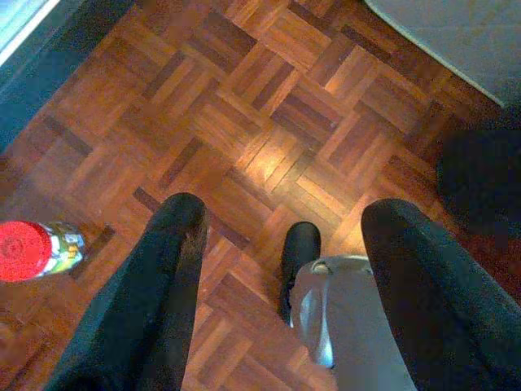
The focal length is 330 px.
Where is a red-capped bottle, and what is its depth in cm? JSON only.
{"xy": [41, 248], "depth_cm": 54.7}
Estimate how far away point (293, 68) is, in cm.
68.9
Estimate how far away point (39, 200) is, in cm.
67.1
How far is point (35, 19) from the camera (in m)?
0.60
